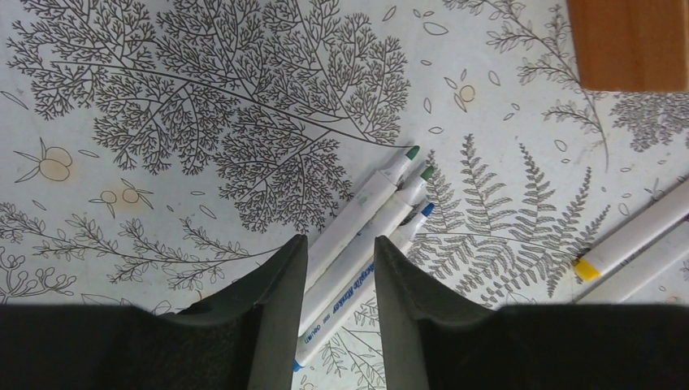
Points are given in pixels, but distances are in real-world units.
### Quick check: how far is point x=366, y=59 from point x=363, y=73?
Roughly 6 millimeters in a straight line.

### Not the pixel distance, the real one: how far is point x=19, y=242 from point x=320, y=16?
Somewhere around 163 millimeters.

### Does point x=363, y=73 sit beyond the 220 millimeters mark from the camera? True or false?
false

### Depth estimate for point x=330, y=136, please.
Somewhere near 157 millimeters.

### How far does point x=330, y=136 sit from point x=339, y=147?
Around 6 millimeters.

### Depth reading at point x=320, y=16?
Maybe 141 millimeters.

